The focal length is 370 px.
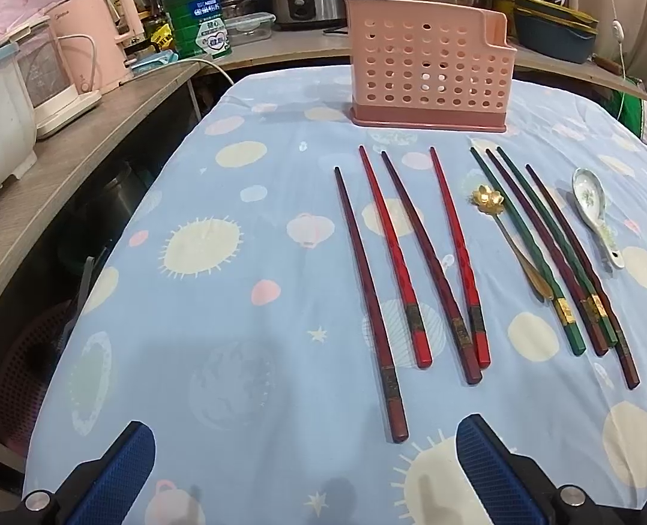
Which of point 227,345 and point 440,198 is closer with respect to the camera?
point 227,345

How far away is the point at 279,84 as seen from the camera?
52.8cm

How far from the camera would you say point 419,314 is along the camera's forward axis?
0.676ft

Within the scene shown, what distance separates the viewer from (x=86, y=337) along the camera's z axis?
0.216 meters

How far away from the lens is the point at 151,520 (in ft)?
0.431

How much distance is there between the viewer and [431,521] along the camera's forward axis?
0.127m

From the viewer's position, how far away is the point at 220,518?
134 mm

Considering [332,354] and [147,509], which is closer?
[147,509]

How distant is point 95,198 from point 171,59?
0.383 m

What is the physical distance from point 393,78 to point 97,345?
363 mm

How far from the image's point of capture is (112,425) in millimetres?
170

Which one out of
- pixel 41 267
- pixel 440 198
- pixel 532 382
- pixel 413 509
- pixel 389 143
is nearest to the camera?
pixel 413 509

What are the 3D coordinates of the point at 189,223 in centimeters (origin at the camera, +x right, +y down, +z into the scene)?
(-11.0, -3.4, 29.0)

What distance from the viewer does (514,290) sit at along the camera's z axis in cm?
21.7

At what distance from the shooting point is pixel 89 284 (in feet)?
1.646

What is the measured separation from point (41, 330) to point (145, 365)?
0.497 metres

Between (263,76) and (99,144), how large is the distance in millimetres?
327

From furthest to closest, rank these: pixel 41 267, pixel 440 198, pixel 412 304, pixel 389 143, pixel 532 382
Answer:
pixel 41 267, pixel 389 143, pixel 440 198, pixel 412 304, pixel 532 382

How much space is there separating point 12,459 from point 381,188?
1.458 ft

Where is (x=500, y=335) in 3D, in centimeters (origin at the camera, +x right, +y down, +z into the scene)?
(10.4, 4.0, 19.5)

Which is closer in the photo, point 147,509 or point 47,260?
point 147,509

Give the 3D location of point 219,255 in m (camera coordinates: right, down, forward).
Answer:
(-0.074, -0.006, 0.258)

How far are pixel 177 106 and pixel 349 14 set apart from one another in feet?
1.656
